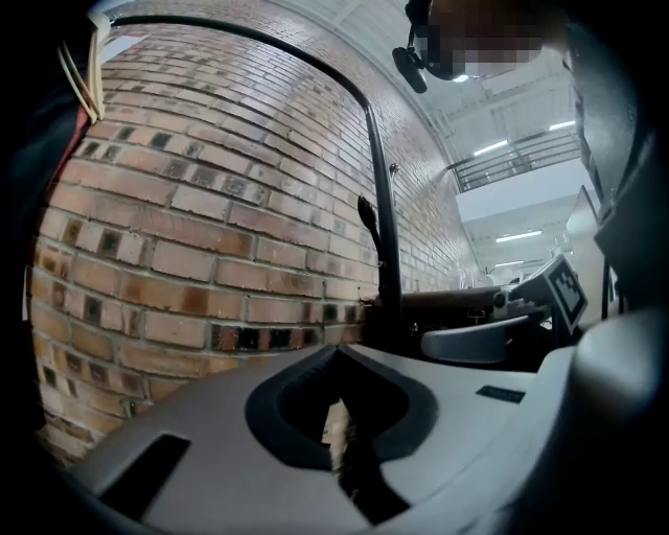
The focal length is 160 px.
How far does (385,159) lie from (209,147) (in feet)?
1.262

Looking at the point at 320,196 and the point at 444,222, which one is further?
the point at 444,222

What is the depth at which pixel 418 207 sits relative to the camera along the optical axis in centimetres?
95.6

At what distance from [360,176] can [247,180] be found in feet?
1.428

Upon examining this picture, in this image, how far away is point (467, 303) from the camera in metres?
0.229

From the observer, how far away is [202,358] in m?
0.213

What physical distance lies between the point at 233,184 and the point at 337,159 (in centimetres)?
37.9

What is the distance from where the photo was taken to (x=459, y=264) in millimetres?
1700

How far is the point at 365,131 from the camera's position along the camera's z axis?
27.16 inches

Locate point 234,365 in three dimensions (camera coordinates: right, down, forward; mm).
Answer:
(-198, 192, 246)

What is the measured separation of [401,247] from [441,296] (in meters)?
0.469

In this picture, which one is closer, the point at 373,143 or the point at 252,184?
the point at 373,143

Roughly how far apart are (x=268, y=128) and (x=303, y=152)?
5.08 inches

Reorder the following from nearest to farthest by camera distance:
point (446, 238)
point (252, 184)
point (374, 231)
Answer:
point (374, 231)
point (252, 184)
point (446, 238)

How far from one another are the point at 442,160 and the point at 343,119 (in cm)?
372.2

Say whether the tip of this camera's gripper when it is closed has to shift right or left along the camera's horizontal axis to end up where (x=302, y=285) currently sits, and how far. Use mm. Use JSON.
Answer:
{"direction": "left", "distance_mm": 89}

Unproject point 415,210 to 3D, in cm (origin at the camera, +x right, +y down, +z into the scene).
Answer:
(49.5, -35.3, 90.7)

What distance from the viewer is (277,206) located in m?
0.351

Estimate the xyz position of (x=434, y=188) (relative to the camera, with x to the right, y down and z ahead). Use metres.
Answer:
(1.035, -0.830, 1.428)

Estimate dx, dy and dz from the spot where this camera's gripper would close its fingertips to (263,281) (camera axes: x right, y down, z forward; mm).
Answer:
(-160, -22, 202)

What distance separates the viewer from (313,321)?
369 mm

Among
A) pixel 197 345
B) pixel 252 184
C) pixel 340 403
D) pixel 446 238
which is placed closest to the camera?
pixel 197 345

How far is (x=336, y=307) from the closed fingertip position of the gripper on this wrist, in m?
0.315

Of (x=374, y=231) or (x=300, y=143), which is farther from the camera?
(x=300, y=143)

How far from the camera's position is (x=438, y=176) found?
181.0cm

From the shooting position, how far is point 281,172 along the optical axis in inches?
14.42

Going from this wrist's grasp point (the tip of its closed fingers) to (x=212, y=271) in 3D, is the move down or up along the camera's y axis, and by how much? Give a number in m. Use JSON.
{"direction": "up", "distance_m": 0.045}
